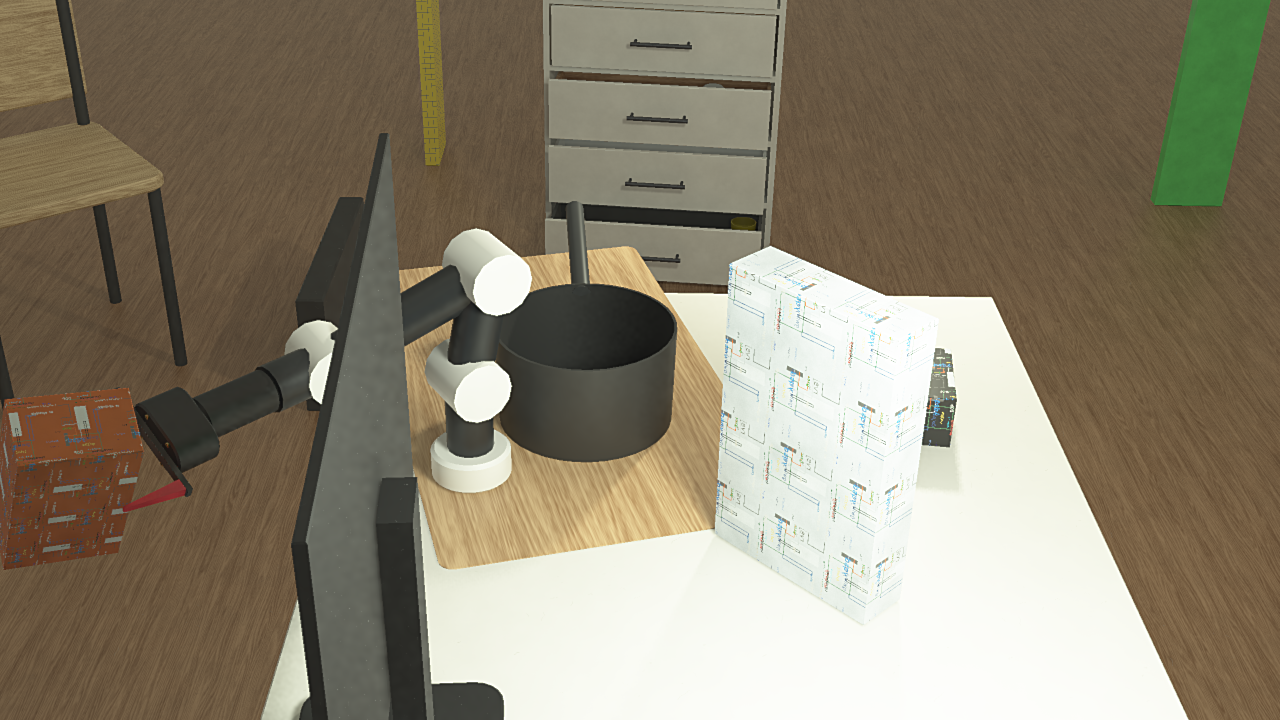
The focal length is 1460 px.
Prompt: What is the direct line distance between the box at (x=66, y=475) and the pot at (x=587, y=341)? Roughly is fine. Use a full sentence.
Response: Measured in 3D, the distance from the box at (x=66, y=475) to the pot at (x=587, y=341) is 0.7 metres.

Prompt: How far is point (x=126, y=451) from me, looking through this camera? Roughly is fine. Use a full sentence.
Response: The photo places point (x=126, y=451) at a depth of 1.2 metres.

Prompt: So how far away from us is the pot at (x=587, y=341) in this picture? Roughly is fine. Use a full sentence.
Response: The pot at (x=587, y=341) sits 1.7 metres from the camera.

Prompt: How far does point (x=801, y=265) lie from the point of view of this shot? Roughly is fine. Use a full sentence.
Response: The camera is separated from point (x=801, y=265) by 1.3 metres.

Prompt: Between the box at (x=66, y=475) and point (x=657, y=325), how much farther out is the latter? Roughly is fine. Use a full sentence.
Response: The range offset of point (x=657, y=325) beyond the box at (x=66, y=475) is 0.4 metres.

